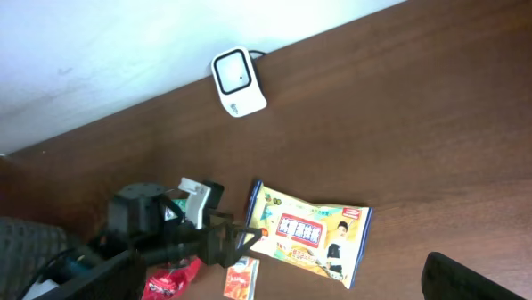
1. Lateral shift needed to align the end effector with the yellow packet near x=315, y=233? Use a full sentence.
The left/right displacement of the yellow packet near x=315, y=233 relative to the tool tip is 5.8 centimeters to the right.
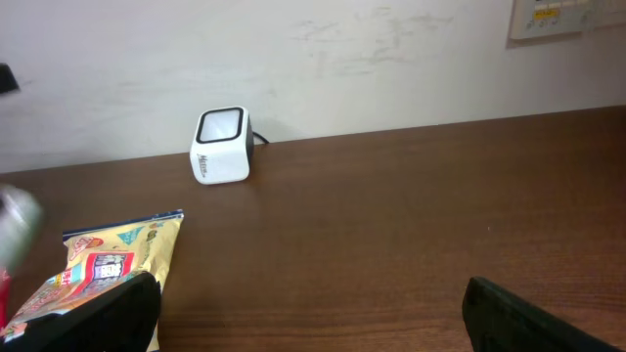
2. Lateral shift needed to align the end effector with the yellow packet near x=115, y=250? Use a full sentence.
The left/right displacement of the yellow packet near x=115, y=250 relative to the tool tip is 21.5 centimeters to the left.
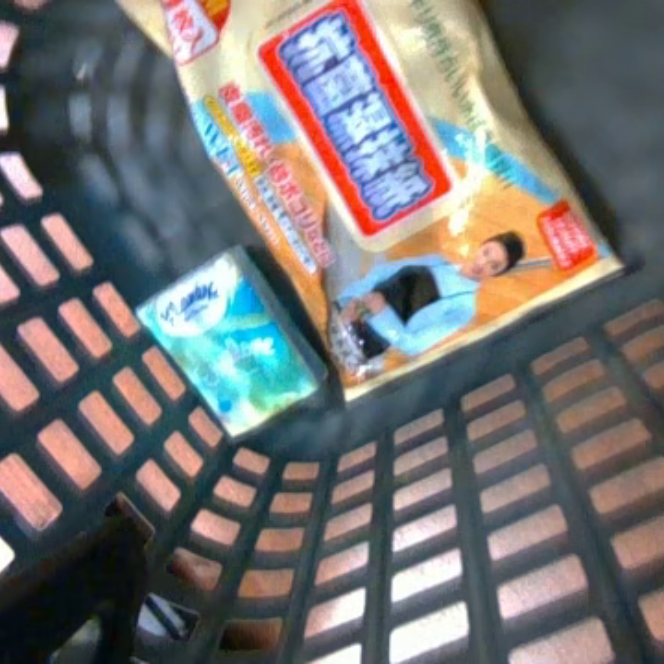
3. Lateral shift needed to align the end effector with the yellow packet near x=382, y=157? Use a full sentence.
The left/right displacement of the yellow packet near x=382, y=157 relative to the tool tip is 1.1 centimeters to the left.
